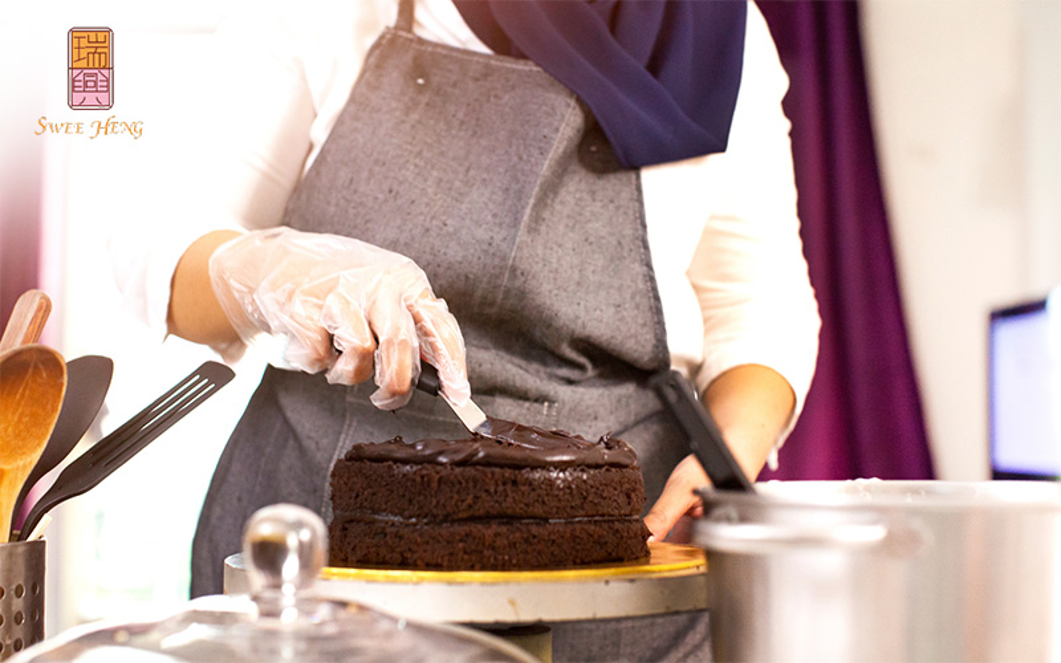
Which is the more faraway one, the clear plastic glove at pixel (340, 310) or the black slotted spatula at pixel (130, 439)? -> the clear plastic glove
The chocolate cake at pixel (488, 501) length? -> 0.186 m
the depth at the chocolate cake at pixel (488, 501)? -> 0.832 m
